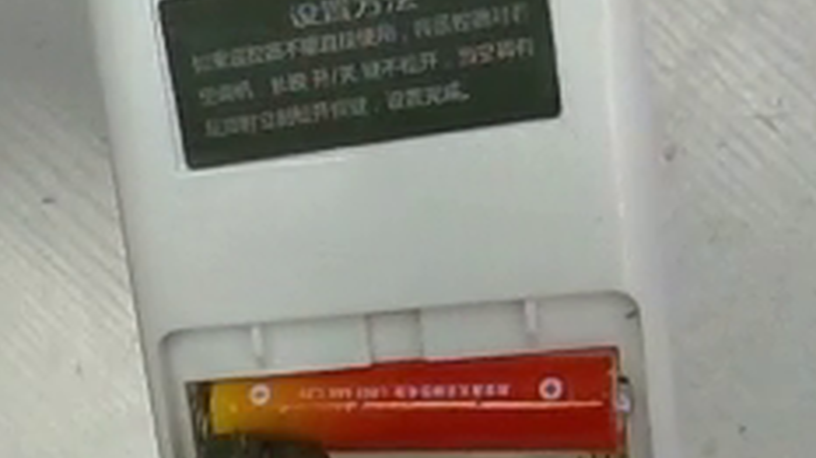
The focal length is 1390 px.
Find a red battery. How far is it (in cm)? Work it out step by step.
Location: (530, 403)
Endpoints: (208, 400), (621, 400)
Span in pixels = 621 - 208 = 413 px
Actual span: about 4.1 cm
Distance from the camera = focal length * actual span / span in pixels = 1390 * 4.1 / 413 = 13.8 cm
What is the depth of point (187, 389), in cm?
14.2
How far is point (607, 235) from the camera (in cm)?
13.0
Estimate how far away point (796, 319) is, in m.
0.280
